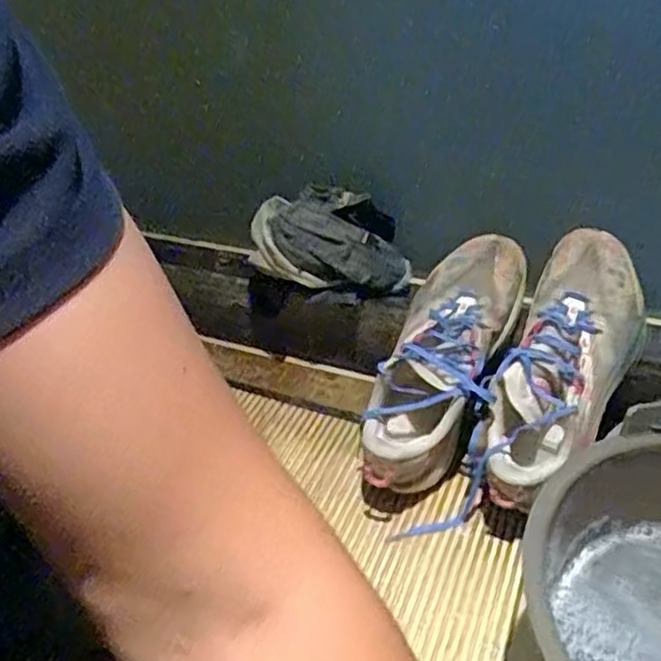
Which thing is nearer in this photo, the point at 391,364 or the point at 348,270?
the point at 391,364

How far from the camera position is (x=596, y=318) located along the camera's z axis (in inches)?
24.47

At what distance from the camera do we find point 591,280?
2.067ft

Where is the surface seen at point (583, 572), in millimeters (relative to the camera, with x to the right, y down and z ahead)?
(180, 172, 484)

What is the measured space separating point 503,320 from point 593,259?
9.9 cm

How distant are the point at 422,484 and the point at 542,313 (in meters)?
0.196

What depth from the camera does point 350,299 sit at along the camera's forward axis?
0.751m

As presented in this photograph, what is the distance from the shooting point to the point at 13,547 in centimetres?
51.0

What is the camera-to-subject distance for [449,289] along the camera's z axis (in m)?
0.679

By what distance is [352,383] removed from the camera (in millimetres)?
823

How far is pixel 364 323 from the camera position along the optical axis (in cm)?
77.0

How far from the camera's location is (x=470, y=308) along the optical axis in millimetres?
662

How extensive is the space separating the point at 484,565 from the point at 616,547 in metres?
0.129

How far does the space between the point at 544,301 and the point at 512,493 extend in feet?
0.608

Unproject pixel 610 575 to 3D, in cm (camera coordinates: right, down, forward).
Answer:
(19.9, 17.5, 48.4)

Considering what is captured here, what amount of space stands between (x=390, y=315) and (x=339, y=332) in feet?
0.224

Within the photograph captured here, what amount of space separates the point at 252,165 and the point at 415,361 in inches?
12.31

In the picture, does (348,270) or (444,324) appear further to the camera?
(348,270)

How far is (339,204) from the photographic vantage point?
748 mm

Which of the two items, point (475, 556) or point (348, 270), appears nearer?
point (475, 556)

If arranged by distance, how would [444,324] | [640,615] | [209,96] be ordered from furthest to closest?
[209,96] > [444,324] > [640,615]

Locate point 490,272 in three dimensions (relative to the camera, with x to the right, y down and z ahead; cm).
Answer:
(15.7, -5.7, 66.7)

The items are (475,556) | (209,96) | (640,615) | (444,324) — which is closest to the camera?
(640,615)
